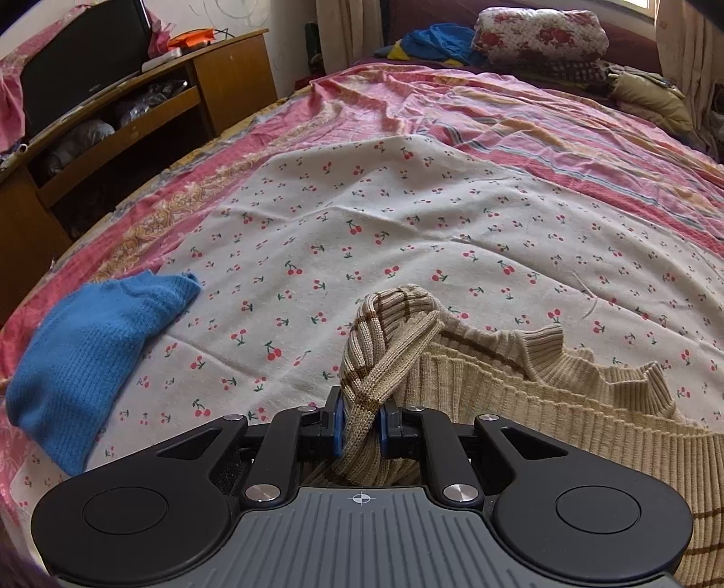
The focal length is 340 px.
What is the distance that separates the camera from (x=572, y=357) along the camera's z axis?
0.723ft

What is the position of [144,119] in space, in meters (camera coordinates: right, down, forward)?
(-0.672, -0.593, 0.748)

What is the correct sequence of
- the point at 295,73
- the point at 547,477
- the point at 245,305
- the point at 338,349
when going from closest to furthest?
the point at 547,477, the point at 338,349, the point at 245,305, the point at 295,73

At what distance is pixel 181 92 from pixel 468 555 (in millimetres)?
1248

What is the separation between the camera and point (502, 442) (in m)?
0.072

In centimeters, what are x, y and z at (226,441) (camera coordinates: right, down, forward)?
(-3.3, 3.1, 7.4)

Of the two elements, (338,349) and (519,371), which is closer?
(519,371)

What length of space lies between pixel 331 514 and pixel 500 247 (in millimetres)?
315

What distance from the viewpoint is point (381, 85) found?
2.518 feet

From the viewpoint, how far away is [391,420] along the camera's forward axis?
98 millimetres

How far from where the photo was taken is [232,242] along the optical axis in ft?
1.260

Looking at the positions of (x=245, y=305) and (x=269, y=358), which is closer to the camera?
(x=269, y=358)

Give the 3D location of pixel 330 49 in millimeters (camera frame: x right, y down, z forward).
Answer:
(-197, -1596, 1580)

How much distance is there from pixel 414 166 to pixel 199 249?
28.6 cm

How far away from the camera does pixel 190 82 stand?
0.843 meters

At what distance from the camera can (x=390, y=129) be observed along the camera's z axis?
0.532m

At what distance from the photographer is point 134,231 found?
412 millimetres

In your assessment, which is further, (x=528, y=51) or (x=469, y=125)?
(x=528, y=51)

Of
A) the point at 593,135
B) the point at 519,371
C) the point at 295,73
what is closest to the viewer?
the point at 519,371

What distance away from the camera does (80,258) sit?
42.9 centimetres

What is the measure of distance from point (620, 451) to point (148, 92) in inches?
52.26

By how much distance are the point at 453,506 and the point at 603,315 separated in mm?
291

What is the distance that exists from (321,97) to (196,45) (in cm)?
73.6
